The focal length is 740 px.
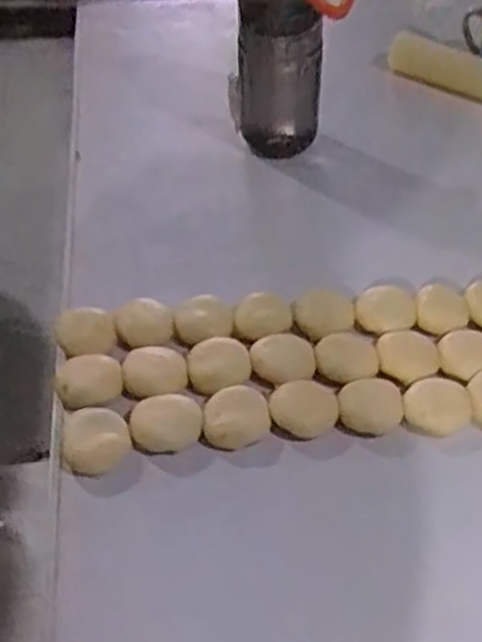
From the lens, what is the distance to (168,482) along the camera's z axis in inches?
26.61

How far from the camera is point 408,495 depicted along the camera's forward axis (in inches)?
25.72

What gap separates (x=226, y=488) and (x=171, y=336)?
0.623 ft

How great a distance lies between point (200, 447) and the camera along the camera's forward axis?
0.689 m

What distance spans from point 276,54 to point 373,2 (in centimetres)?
53.2

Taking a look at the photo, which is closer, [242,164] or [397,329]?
[397,329]

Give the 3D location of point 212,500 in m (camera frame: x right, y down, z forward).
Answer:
(-0.026, 0.164, 0.667)

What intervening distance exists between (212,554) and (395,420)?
214 millimetres

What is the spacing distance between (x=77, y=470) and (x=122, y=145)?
1.638ft

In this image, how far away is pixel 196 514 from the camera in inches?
26.04

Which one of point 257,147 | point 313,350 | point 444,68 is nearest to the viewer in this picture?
point 313,350

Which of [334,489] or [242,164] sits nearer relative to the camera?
[334,489]

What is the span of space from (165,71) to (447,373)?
2.146 feet

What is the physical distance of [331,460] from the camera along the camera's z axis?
68.4 centimetres

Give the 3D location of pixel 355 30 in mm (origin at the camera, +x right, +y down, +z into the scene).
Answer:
(206, -503, 1377)

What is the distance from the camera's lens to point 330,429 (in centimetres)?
70.7

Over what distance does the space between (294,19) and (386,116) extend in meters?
0.247

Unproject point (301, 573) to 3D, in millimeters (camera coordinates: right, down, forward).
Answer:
(53, 221, 627)

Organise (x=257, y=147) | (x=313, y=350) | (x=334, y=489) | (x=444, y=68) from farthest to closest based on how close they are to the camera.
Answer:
1. (x=444, y=68)
2. (x=257, y=147)
3. (x=313, y=350)
4. (x=334, y=489)

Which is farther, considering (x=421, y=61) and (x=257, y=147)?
(x=421, y=61)

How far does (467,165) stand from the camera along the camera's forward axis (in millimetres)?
975

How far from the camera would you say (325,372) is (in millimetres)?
735

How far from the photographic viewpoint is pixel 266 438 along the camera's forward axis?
0.688 m
